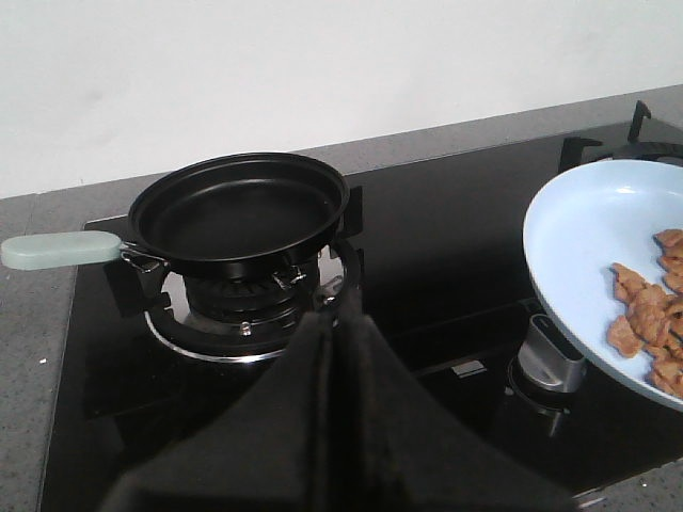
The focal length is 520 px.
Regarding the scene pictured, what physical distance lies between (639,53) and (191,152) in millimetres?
668

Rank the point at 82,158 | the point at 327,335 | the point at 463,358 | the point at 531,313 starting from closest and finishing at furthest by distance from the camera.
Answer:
1. the point at 327,335
2. the point at 463,358
3. the point at 531,313
4. the point at 82,158

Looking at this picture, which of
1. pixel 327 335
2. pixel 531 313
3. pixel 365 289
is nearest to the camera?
pixel 327 335

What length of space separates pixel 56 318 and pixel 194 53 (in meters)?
0.32

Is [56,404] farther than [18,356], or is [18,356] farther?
[18,356]

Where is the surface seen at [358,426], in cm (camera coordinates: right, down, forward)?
(0.2, 2.7, 7.6)

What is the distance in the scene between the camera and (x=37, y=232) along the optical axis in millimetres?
541

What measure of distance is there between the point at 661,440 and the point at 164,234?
35.3 centimetres

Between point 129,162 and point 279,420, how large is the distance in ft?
2.04

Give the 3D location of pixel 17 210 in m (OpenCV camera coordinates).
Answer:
(-0.354, -0.026, 0.579)

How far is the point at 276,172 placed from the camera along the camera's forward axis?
18.15 inches

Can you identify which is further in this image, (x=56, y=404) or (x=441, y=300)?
(x=441, y=300)

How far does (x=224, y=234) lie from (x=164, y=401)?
0.12 metres

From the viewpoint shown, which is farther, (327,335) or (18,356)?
(18,356)

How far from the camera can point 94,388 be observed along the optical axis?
0.36 m

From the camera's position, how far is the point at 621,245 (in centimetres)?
33.2

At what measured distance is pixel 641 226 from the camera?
0.34 metres

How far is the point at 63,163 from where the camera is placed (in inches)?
23.79

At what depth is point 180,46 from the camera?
58.0 cm

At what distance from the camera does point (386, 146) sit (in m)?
0.69

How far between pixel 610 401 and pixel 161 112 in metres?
0.53

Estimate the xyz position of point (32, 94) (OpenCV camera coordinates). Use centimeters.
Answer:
(-32.4, -14.7, 55.7)

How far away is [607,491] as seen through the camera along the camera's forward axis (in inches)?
11.37
